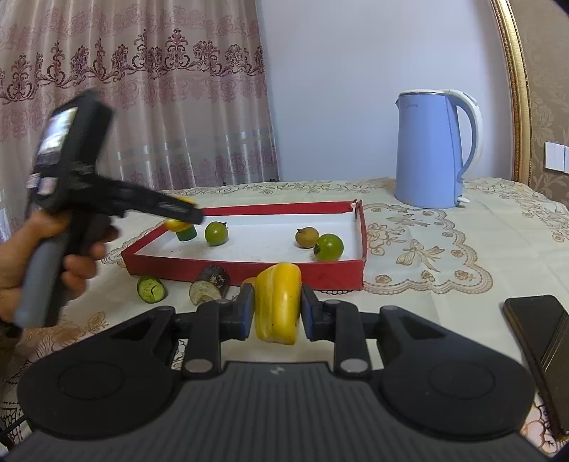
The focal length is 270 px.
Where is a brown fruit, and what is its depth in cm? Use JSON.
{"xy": [307, 237], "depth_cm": 34.5}
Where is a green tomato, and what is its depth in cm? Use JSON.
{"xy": [329, 247], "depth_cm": 29.6}
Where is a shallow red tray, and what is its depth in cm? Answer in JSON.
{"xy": [249, 268], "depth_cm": 26.8}
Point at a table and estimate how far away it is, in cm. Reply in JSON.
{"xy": [445, 284], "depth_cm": 23.5}
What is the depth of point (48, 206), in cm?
12.9
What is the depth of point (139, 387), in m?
0.044
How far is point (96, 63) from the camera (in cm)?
75.4
